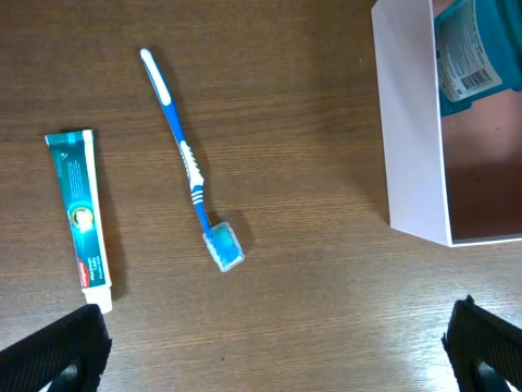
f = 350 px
Query: What is the two-direction offset between the gripper axis and the mouthwash bottle near column 512, row 43?
A: right: 13 cm, then up: 6 cm
B: left: 13 cm, then down: 6 cm
C: right: 13 cm, then down: 6 cm
D: left: 13 cm, then up: 6 cm
Result: A
Query: Tell me the along-axis distance from the gripper's tips to the toothpaste tube near column 70, row 145.
A: 14 cm
B: 27 cm
C: 19 cm
D: 39 cm
Result: C
Query: right of the claw: the toothpaste tube near column 70, row 145?
A: No
B: Yes
Result: A
